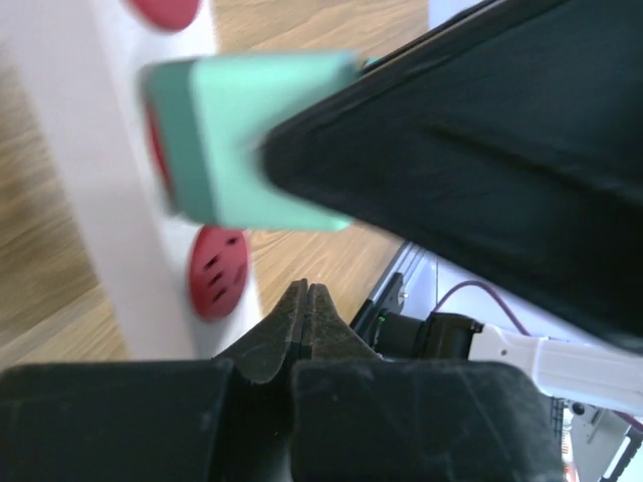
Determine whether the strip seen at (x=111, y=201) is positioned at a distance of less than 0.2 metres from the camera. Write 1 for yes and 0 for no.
1
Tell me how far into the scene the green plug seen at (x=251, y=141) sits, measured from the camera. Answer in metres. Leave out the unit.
0.09
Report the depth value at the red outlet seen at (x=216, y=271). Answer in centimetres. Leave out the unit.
12
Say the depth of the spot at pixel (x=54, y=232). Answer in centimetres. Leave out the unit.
17
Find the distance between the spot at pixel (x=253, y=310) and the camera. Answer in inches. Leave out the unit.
6
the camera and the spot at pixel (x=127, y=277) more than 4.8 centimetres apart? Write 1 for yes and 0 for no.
1
